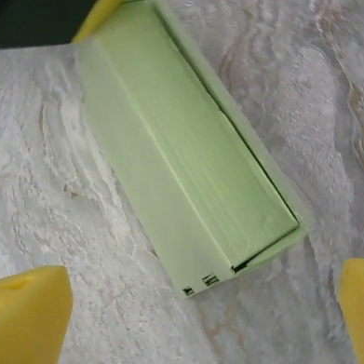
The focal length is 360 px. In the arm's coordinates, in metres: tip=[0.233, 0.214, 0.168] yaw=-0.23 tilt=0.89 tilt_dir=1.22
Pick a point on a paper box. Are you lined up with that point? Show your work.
Paper box: pixel (182, 151)
Where the gripper would land if lowered vertically: (171, 300)
Error right in the picture ≈ -0.002 m
Error up in the picture ≈ 0.056 m
Picture right, in the arm's axes = (cos(yaw), sin(yaw)) = (cos(-0.23), sin(-0.23)) = (0.974, -0.228)
Picture up, in the arm's axes = (-sin(yaw), cos(yaw)) = (0.228, 0.974)
Move = error right × picture right + error up × picture up = -0.002 × (0.974, -0.228) + 0.056 × (0.228, 0.974) = (0.011, 0.055) m
Target = tip + move = (0.233, 0.214) + (0.011, 0.055) = (0.244, 0.269) m
Length of the move = √(0.011² + 0.055²) = 0.056 m
Lined up (within 0.02 m)? 0.056 ≥ 0.02, so no
